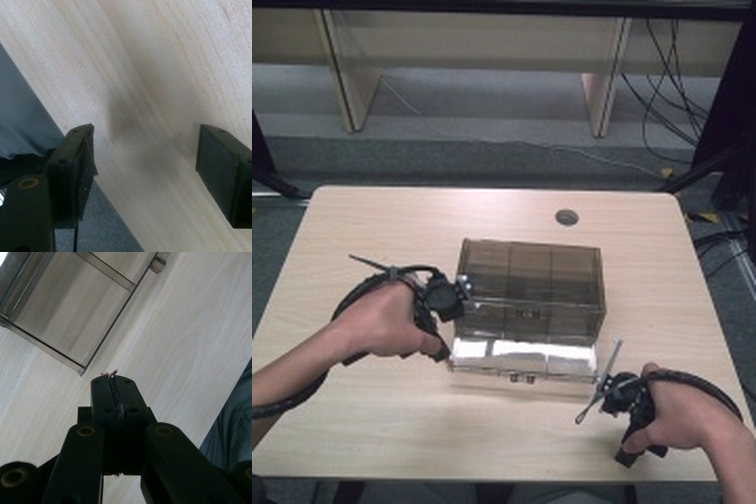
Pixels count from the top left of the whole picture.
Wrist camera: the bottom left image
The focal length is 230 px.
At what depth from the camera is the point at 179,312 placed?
229mm

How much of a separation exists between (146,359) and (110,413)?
15.0 cm

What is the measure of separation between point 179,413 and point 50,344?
0.476 feet

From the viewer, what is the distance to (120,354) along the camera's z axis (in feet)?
0.732

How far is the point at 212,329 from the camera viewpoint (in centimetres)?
23.7

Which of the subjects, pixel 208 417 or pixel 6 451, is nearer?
pixel 6 451

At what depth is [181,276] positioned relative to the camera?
226 mm

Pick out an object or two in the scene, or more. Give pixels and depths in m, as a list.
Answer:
- box [43, 299]: 0.205 m

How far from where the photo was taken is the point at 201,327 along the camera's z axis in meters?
0.234

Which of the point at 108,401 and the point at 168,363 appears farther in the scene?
the point at 168,363

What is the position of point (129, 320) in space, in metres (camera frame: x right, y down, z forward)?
(0.003, -0.055, 0.221)

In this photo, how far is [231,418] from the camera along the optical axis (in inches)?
12.62

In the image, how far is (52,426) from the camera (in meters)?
0.219

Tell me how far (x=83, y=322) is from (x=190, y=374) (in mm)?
117

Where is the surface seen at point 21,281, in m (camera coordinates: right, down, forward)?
(-0.097, -0.089, 0.199)

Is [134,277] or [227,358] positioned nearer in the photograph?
[134,277]

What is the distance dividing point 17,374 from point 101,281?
0.119 meters

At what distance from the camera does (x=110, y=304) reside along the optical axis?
0.217 metres
